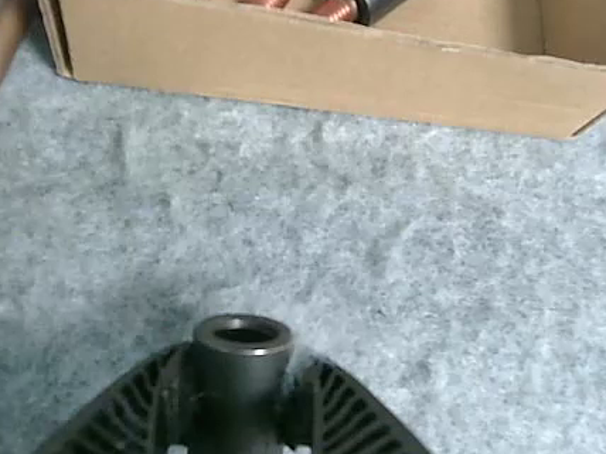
- sensor-to-brown cardboard box @ 344,62 distance (mm): 162
- the surface at 140,375 distance to camera (mm): 112
- camera range to the surface at 510,178 (mm): 190
- depth reading for the surface at 422,154 (mm): 186
- estimated depth of the surface at 58,376 (mm): 140
- depth reading for the surface at 462,67 (mm): 164
- measured distance the brown cardboard box @ 344,62 to the surface at 510,178 (mm): 64
- lens-to-surface at 21,218 distance (mm): 152
